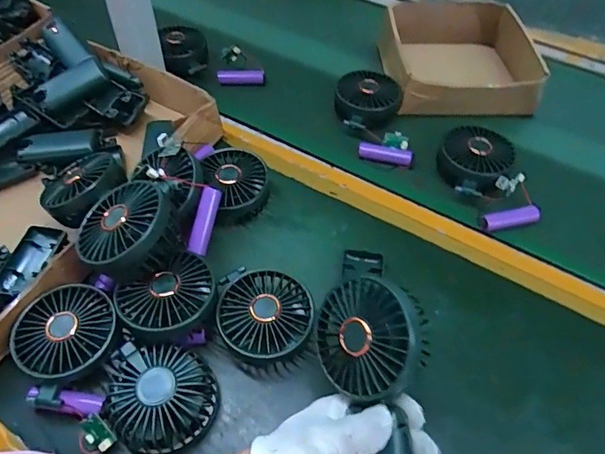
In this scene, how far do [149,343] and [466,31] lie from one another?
683 mm

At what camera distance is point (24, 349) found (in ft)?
1.269

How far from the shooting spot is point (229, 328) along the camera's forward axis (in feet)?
1.318

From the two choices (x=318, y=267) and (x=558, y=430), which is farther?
(x=318, y=267)

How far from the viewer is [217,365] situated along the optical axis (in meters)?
0.427

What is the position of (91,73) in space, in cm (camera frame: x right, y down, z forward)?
(-26.3, -19.0, 56.3)

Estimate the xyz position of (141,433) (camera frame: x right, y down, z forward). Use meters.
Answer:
(-0.125, 0.161, 0.353)

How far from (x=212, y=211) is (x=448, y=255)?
0.836 feet

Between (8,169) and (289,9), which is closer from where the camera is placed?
(8,169)

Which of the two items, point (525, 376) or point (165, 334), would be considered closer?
point (165, 334)

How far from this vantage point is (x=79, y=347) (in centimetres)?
39.1

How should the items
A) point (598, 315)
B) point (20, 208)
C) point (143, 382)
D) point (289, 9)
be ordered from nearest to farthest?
point (143, 382) < point (598, 315) < point (20, 208) < point (289, 9)

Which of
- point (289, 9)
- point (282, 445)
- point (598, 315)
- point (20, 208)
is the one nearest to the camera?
point (282, 445)

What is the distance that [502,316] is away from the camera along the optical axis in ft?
1.513

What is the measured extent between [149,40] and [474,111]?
45.0 centimetres

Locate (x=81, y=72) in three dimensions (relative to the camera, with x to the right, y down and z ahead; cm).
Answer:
(-27.8, -19.4, 56.8)

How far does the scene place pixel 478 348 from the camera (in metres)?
0.438

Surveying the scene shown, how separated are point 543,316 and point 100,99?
1.859ft

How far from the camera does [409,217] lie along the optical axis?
1.702 ft

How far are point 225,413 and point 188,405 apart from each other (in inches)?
1.69

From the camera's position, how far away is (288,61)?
2.410ft

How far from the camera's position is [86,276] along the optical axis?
44.7cm

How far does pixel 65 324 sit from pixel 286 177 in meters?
0.291
